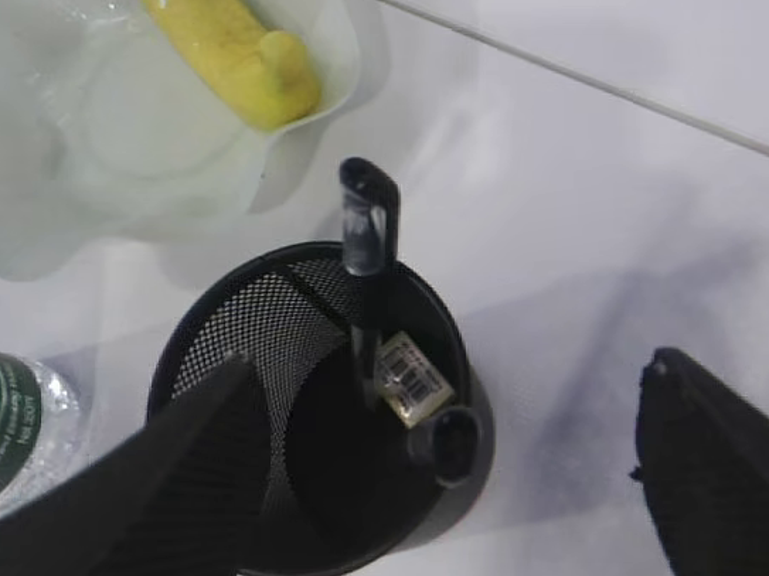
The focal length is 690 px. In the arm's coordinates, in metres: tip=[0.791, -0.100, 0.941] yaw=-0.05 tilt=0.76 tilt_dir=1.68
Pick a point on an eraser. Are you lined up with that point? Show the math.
Eraser: pixel (411, 378)
Where the gripper would land if lowered vertically: (476, 394)
Offset right in the picture ≈ -0.033 m
Offset up in the picture ≈ 0.013 m
Picture right, in the arm's axes = (cos(yaw), sin(yaw)) = (cos(-0.05), sin(-0.05)) = (0.999, -0.050)
Picture up, in the arm's axes = (-sin(yaw), cos(yaw)) = (0.050, 0.999)
Move = offset right × picture right + offset up × picture up = -0.033 × (0.999, -0.050) + 0.013 × (0.050, 0.999) = (-0.032, 0.015) m
Target = tip + move = (0.791, -0.100) + (-0.032, 0.015) = (0.759, -0.085) m
Length of the move = √((-0.032)² + 0.015²) = 0.035 m
Lined up (within 0.02 m)? 0.035 ≥ 0.02, so no
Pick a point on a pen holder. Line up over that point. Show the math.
Pen holder: pixel (282, 323)
Where the gripper would land if lowered vertically: (476, 394)
Offset right in the picture ≈ -0.066 m
Offset up in the picture ≈ 0.028 m
Picture right, in the arm's axes = (cos(yaw), sin(yaw)) = (cos(-0.05), sin(-0.05)) = (0.999, -0.050)
Picture up, in the arm's axes = (-sin(yaw), cos(yaw)) = (0.050, 0.999)
Move = offset right × picture right + offset up × picture up = -0.066 × (0.999, -0.050) + 0.028 × (0.050, 0.999) = (-0.065, 0.031) m
Target = tip + move = (0.791, -0.100) + (-0.065, 0.031) = (0.726, -0.069) m
Length of the move = √((-0.065)² + 0.031²) = 0.072 m
Lined up before the move (within 0.02 m)? 0.072 ≥ 0.02, so no
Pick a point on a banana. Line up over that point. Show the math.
Banana: pixel (197, 12)
Where the gripper would land if lowered vertically: (476, 394)
Offset right in the picture ≈ -0.131 m
Offset up in the picture ≈ 0.179 m
Picture right, in the arm's axes = (cos(yaw), sin(yaw)) = (cos(-0.05), sin(-0.05)) = (0.999, -0.050)
Picture up, in the arm's axes = (-sin(yaw), cos(yaw)) = (0.050, 0.999)
Move = offset right × picture right + offset up × picture up = -0.131 × (0.999, -0.050) + 0.179 × (0.050, 0.999) = (-0.122, 0.185) m
Target = tip + move = (0.791, -0.100) + (-0.122, 0.185) = (0.669, 0.085) m
Length of the move = √((-0.122)² + 0.185²) = 0.222 m
Lined up before the move (within 0.02 m)? 0.222 ≥ 0.02, so no
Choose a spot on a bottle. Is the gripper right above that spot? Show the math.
Bottle: pixel (20, 422)
Where the gripper would land if lowered vertically: (476, 394)
Offset right in the picture ≈ -0.168 m
Offset up in the picture ≈ 0.000 m
Picture right, in the arm's axes = (cos(yaw), sin(yaw)) = (cos(-0.05), sin(-0.05)) = (0.999, -0.050)
Picture up, in the arm's axes = (-sin(yaw), cos(yaw)) = (0.050, 0.999)
Move = offset right × picture right + offset up × picture up = -0.168 × (0.999, -0.050) + 0.000 × (0.050, 0.999) = (-0.168, 0.008) m
Target = tip + move = (0.791, -0.100) + (-0.168, 0.008) = (0.623, -0.092) m
Length of the move = √((-0.168)² + 0.008²) = 0.168 m
Lined up (within 0.02 m)? 0.168 ≥ 0.02, so no
